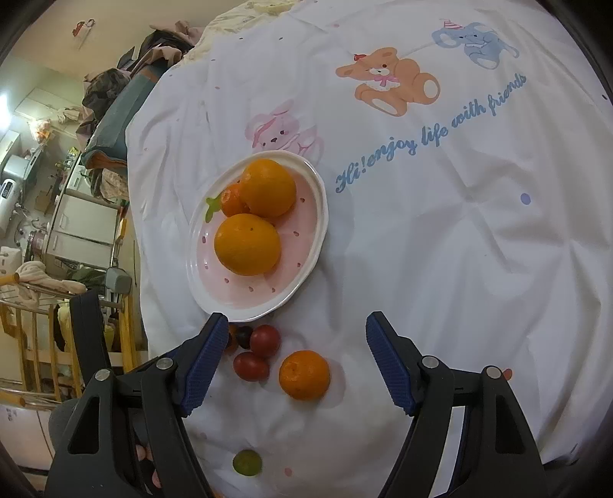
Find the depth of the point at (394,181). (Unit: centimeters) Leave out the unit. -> 17.9
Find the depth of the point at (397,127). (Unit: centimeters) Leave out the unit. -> 19.1
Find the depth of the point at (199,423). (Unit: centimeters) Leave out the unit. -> 21.9
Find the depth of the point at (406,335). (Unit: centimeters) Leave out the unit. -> 15.3
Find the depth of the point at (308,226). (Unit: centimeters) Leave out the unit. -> 23.2
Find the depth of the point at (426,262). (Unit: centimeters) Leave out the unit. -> 16.0
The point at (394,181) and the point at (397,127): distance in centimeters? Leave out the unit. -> 6.5
